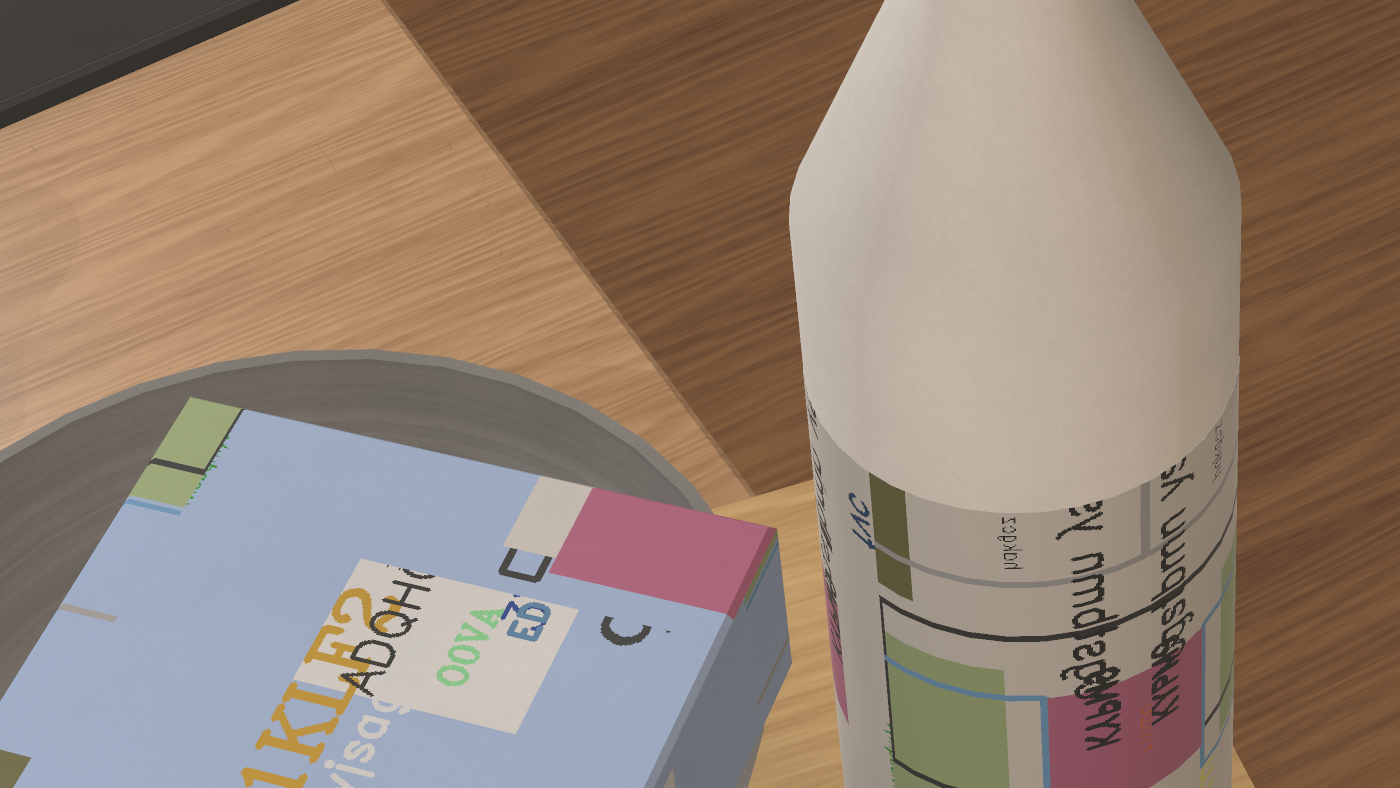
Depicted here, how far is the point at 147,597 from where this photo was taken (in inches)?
18.33

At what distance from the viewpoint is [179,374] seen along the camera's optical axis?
83.7 centimetres

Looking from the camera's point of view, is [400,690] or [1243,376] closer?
[400,690]

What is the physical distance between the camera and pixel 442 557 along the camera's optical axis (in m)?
0.466

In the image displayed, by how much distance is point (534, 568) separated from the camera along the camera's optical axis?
0.463 meters

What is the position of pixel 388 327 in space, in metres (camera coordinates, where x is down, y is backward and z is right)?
(-0.016, -0.917, -0.073)

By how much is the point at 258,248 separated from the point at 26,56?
0.092 meters

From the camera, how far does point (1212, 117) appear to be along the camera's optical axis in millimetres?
2182

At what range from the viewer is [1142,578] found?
67.5 centimetres

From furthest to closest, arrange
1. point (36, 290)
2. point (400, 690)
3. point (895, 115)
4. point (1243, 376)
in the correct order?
point (1243, 376) → point (36, 290) → point (895, 115) → point (400, 690)

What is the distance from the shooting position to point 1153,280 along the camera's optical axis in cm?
63.0

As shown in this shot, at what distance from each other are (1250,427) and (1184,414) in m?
1.379

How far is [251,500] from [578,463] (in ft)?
1.150

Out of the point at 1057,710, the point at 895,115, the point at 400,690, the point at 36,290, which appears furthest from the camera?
the point at 36,290

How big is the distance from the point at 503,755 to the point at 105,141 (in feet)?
1.811

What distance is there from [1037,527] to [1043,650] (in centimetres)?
3.2

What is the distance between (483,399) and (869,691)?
0.493 feet

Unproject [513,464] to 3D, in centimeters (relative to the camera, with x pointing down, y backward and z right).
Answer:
(1.5, -83.4, -4.0)

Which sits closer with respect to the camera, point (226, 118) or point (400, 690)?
point (400, 690)

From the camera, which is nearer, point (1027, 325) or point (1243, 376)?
point (1027, 325)

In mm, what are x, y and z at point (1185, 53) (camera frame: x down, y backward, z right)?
(-194, -2221, 277)

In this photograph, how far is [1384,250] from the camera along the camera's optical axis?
209.8 cm

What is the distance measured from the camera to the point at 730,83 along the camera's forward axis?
7.341 feet
